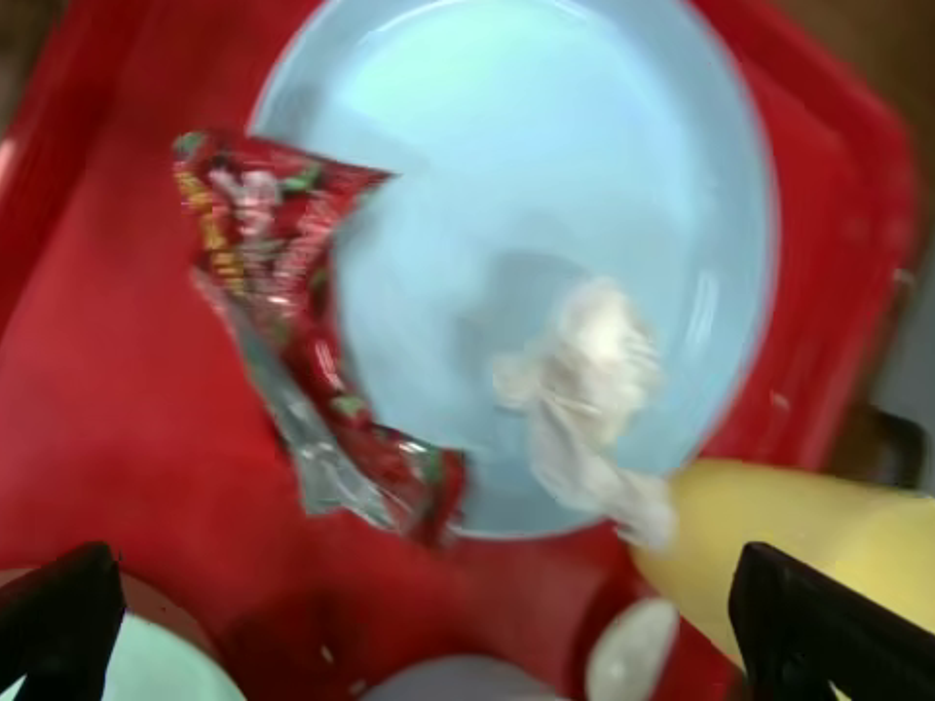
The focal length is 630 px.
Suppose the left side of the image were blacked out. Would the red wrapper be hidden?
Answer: Yes
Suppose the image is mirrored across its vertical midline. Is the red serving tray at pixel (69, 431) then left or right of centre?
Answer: Right
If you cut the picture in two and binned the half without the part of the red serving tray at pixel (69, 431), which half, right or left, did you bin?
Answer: Right
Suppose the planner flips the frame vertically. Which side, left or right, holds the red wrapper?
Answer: Left
